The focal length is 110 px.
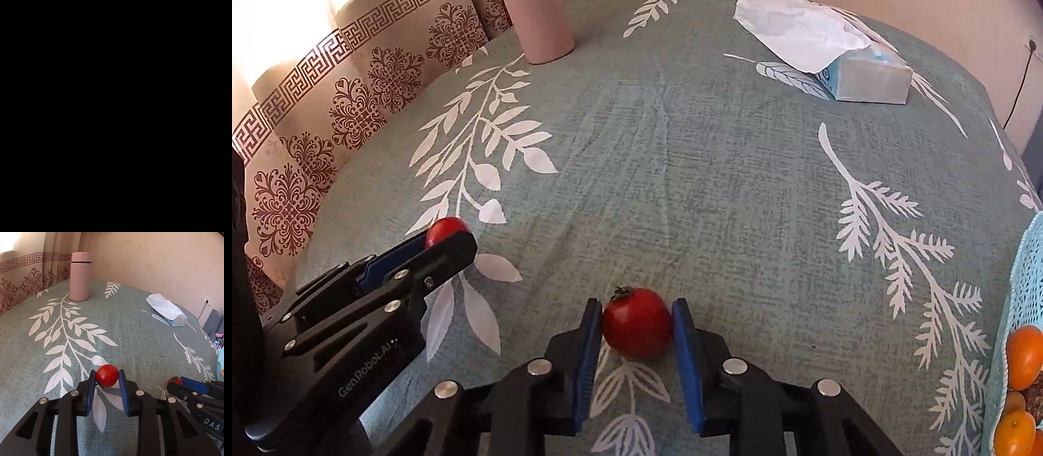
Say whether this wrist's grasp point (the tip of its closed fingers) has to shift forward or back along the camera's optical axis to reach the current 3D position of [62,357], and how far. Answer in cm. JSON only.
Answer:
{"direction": "forward", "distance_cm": 2.6}

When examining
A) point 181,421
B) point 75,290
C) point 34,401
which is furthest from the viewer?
point 75,290

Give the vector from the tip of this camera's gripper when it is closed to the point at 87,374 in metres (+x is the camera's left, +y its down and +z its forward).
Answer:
(0.028, 0.007, 0.017)

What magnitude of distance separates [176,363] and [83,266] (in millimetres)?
342

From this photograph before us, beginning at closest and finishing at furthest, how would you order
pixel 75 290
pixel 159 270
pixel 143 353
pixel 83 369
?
pixel 83 369
pixel 143 353
pixel 75 290
pixel 159 270

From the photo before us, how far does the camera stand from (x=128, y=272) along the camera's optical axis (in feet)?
2.814

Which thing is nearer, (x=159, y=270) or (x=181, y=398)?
(x=181, y=398)

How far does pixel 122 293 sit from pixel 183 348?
12.35 inches

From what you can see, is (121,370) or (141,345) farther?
(141,345)

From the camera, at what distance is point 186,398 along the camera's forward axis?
0.096 meters

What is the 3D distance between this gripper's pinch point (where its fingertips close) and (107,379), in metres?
0.018

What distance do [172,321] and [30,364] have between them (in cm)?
39.1

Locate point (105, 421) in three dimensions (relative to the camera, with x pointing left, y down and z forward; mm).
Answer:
(6, 94, 103)

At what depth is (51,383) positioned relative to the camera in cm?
12.1

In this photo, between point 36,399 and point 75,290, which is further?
point 75,290

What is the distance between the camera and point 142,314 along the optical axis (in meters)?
0.314

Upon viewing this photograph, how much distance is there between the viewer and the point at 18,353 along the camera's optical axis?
13.1cm

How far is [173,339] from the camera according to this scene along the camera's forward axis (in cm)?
26.1

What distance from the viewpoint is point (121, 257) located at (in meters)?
0.758

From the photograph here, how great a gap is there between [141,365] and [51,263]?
1.895 ft

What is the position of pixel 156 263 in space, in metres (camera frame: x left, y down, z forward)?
(-0.452, -0.791, 0.755)

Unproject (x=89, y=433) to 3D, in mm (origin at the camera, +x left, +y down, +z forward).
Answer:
(24, 103, 87)

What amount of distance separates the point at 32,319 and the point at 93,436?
256 millimetres

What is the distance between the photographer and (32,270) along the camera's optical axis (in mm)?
264

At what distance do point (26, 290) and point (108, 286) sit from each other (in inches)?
14.86

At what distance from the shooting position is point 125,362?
0.177m

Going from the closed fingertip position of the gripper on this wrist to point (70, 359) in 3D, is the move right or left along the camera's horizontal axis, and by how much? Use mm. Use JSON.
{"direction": "left", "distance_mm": 58}
